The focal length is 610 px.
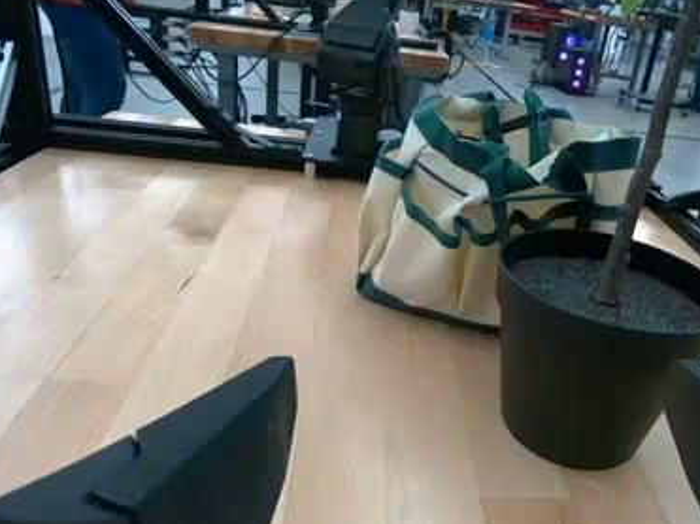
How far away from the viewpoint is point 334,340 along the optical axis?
0.405 m

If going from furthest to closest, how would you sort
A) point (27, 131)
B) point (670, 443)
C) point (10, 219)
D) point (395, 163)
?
point (27, 131), point (10, 219), point (395, 163), point (670, 443)

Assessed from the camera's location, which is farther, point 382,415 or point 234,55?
point 234,55

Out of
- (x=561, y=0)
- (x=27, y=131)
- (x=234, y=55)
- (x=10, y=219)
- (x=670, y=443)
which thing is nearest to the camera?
(x=670, y=443)

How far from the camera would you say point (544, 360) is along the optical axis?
28.7cm

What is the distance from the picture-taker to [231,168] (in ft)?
2.295

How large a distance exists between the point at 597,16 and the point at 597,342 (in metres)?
4.644

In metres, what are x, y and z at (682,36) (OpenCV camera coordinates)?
(0.135, -0.092, 0.235)

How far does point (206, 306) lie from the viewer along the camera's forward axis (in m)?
0.433

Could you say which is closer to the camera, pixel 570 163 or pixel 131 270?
pixel 570 163

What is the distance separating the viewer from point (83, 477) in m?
0.067

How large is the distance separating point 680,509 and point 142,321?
0.333 metres

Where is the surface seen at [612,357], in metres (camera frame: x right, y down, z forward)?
(0.119, 0.043, 0.263)

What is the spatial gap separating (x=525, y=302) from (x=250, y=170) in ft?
1.542

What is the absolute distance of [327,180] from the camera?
27.03 inches

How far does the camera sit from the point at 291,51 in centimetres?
182.0

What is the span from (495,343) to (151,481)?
0.367 metres

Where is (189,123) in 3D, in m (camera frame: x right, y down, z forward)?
(-0.189, -0.166, 0.776)

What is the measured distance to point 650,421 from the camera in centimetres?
29.4

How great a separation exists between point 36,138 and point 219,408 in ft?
2.343

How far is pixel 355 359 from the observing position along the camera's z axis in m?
0.386

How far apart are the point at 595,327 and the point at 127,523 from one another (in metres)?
0.237

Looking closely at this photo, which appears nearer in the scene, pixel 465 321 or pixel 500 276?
pixel 500 276
